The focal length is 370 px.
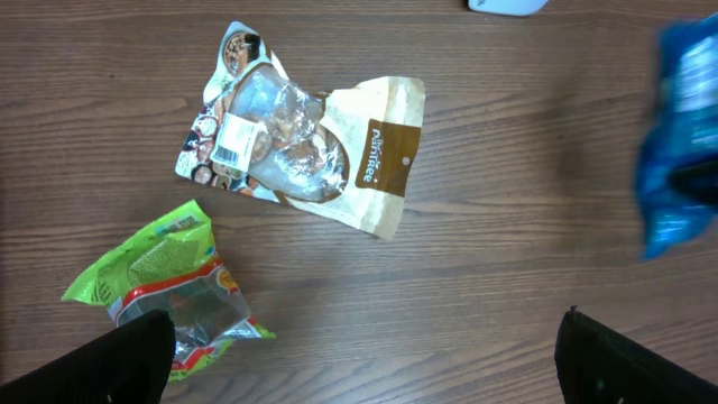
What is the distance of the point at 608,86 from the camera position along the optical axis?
441 mm

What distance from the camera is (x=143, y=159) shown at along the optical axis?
0.359m

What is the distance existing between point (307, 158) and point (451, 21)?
0.233 m

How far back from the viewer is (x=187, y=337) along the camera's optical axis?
11.35 inches

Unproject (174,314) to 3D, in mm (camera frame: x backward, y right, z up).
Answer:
(-295, -152, -91)

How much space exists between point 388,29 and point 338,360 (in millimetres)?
361

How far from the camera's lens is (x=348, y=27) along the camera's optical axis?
39.6cm

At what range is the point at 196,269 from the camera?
334 millimetres

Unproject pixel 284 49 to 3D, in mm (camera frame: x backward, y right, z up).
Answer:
(-385, -81, 162)

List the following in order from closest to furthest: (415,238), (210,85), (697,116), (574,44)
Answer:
(697,116) → (210,85) → (415,238) → (574,44)

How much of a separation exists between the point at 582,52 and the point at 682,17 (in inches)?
5.96

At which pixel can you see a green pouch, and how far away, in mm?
(157, 275), 305 mm

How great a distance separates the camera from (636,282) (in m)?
0.435

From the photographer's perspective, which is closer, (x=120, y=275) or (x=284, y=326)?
(x=120, y=275)

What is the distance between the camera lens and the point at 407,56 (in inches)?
15.94

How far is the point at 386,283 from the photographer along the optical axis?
15.33 inches

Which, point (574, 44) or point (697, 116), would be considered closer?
point (697, 116)

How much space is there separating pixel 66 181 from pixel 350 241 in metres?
0.282
